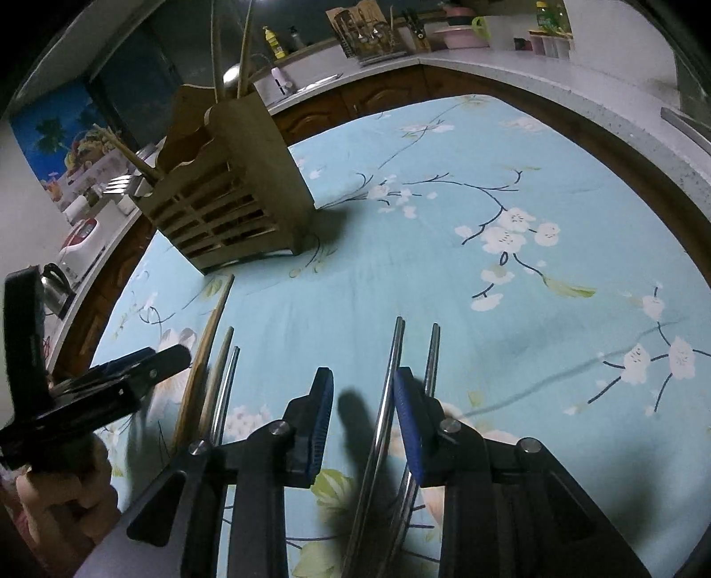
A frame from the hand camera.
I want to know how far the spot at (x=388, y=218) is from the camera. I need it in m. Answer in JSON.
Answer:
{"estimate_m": 0.202}
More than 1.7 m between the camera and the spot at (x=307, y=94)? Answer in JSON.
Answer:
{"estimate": false}
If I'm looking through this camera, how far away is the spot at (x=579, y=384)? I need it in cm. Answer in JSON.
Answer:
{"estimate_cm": 8.9}
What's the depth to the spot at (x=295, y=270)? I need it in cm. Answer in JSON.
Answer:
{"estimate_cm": 20.7}
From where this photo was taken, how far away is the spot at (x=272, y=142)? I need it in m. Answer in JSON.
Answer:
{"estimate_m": 0.183}
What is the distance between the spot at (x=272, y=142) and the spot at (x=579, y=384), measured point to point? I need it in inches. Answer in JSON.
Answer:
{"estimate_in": 10.0}
